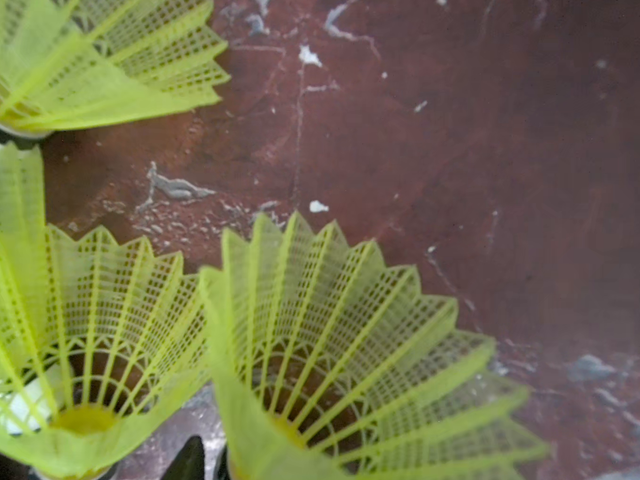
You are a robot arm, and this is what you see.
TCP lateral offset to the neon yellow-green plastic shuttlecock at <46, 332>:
Left 7.5 cm
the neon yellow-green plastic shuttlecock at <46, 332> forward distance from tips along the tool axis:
2.0 cm
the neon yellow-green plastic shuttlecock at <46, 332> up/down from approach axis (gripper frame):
Up 2.6 cm
